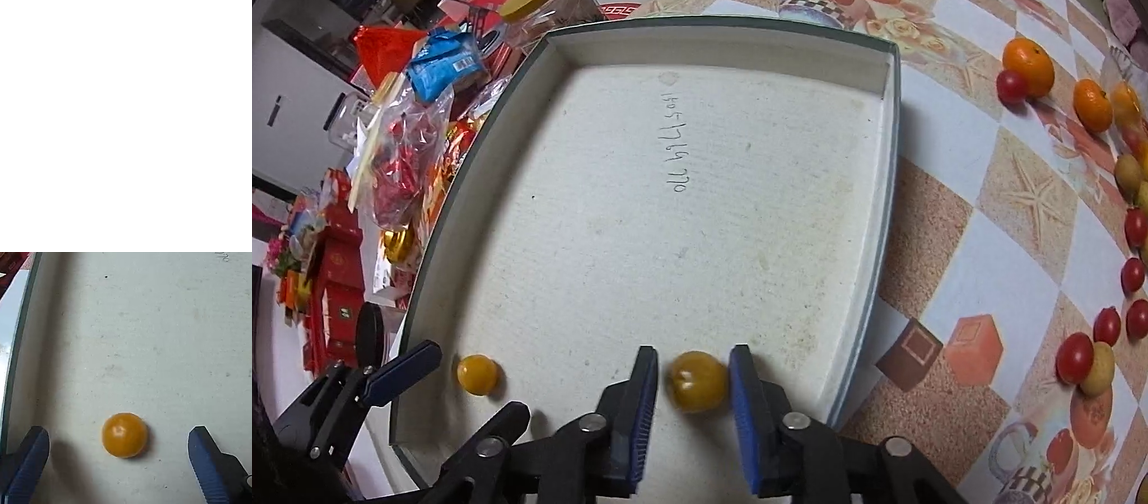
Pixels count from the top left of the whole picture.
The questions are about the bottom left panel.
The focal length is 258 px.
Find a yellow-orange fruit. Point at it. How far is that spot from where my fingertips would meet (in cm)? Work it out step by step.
Where the fingertips would meet: at (117, 430), depth ~ 13.1 cm
Yellow-orange fruit: at (124, 435), depth ~ 11.3 cm
Ahead = object depth - fingertip depth = 11.3 - 13.1 = -1.8 cm
Right of the fingertips ~ 0.3 cm
Down from the fingertips ~ -0.2 cm
Total distance = sqrt(ahead**2 + right**2 + down**2) = sqrt((-1.8)**2 + 0.3**2 + (-0.2)**2) = 1.8 cm
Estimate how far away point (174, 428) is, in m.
0.13
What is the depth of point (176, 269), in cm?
16.3
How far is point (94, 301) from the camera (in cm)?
15.9
